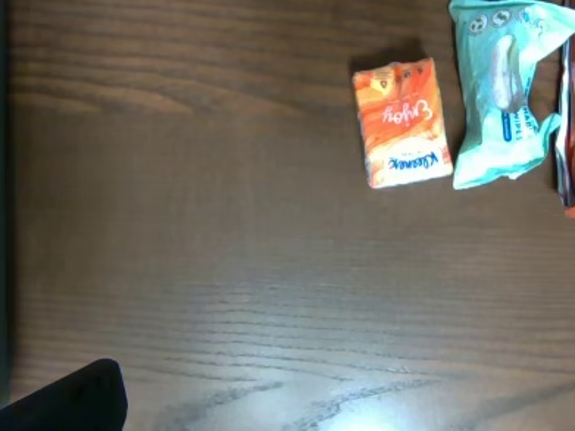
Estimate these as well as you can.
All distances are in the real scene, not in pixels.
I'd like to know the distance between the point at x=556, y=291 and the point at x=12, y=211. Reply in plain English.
Taking depth into account, the point at x=556, y=291 and the point at x=12, y=211 are 0.37 meters apart.
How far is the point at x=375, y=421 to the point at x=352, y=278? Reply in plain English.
Straight-line distance, the point at x=375, y=421 to the point at x=352, y=278: 0.10 meters.
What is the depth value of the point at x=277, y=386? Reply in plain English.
Measured from the camera, the point at x=277, y=386 is 0.33 meters away.
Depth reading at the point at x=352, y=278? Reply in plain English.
Measured from the camera, the point at x=352, y=278 is 0.32 meters away.
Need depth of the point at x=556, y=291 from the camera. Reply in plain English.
The camera is separated from the point at x=556, y=291 by 0.31 meters.
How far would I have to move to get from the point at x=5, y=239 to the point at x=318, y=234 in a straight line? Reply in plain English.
Taking depth into account, the point at x=5, y=239 and the point at x=318, y=234 are 0.20 meters apart.
